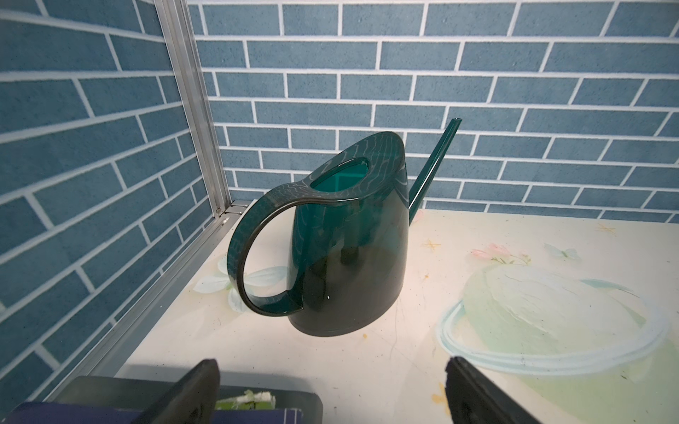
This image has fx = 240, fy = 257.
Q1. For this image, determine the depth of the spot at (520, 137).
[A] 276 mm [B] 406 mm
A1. [B]

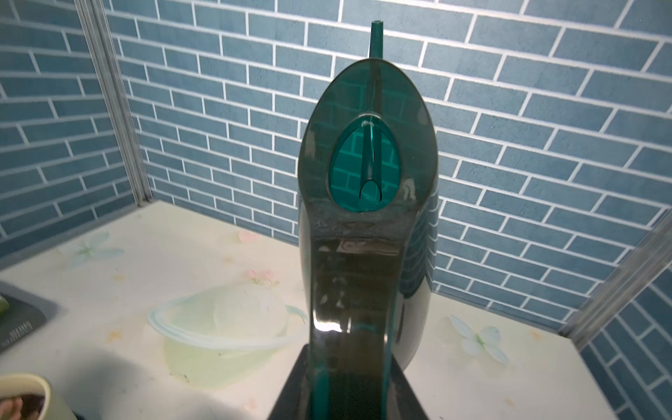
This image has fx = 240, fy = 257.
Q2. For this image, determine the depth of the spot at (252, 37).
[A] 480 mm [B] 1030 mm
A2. [A]

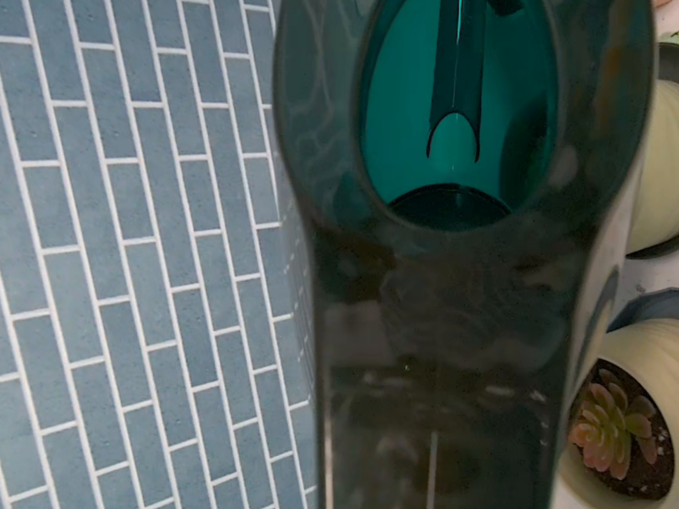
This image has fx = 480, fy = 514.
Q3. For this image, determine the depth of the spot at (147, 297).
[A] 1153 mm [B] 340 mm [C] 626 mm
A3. [C]

